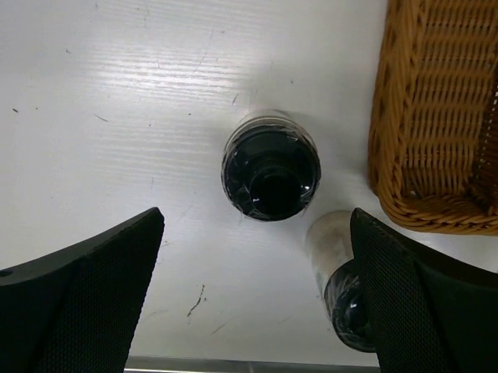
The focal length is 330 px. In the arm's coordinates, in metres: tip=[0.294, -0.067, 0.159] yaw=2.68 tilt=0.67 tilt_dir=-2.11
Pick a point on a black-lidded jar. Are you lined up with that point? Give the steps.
Black-lidded jar: pixel (270, 172)
Going straight down, the gripper lands at: (254, 203)
Gap right in the picture ≈ 0.009 m
Gap up in the picture ≈ 0.014 m
Picture right, in the arm's axes = (cos(yaw), sin(yaw)) = (cos(2.68), sin(2.68)) = (-0.895, 0.445)
Picture up, in the arm's axes = (-sin(yaw), cos(yaw)) = (-0.445, -0.895)
Move = gap right * picture right + gap up * picture up = 0.009 * (-0.895, 0.445) + 0.014 * (-0.445, -0.895) = (-0.014, -0.009) m
New position = tip + move = (0.294, -0.067) + (-0.014, -0.009) = (0.280, -0.076) m
Distance to move = sqrt((-0.014)^2 + (-0.009)^2) = 0.017 m
Lined up (within 0.02 m)? 0.017 < 0.02, so yes
